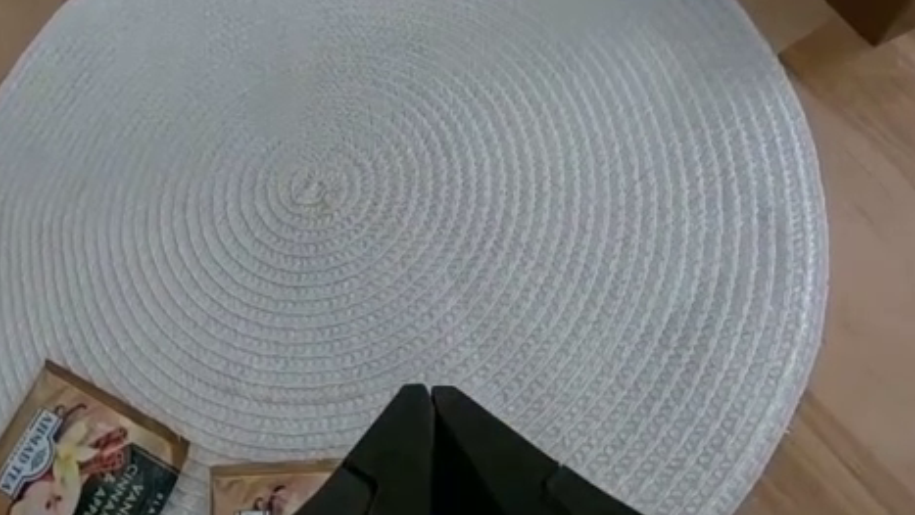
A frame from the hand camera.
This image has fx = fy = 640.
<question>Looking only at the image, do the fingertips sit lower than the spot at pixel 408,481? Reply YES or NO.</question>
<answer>NO</answer>
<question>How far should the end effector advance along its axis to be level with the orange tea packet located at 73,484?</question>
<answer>3.6 in</answer>
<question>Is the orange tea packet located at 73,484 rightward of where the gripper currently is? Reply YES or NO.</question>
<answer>NO</answer>
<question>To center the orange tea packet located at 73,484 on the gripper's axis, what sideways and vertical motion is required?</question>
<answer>left by 4.7 in and down by 3.3 in</answer>
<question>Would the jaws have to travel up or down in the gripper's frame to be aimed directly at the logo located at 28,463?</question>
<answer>down</answer>
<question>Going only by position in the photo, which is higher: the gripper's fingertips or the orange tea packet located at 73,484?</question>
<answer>the gripper's fingertips</answer>
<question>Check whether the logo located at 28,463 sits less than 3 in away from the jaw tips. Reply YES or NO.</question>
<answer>NO</answer>
